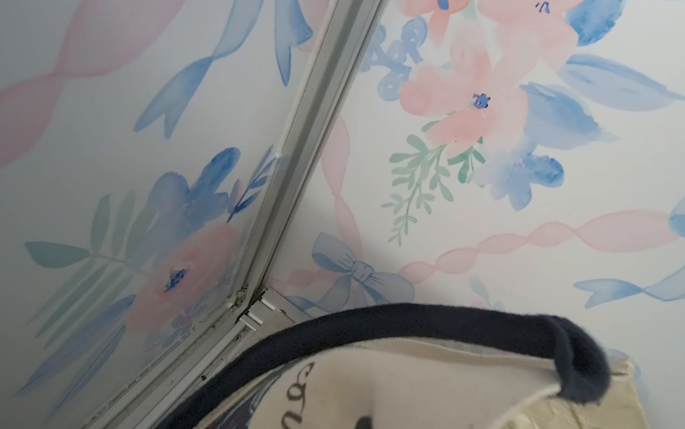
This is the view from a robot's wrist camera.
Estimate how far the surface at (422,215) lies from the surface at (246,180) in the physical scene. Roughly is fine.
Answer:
Around 0.19 m.
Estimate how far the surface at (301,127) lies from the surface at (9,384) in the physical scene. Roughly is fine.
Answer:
Around 0.28 m.
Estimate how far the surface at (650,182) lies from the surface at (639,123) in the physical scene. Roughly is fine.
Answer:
Around 0.05 m.
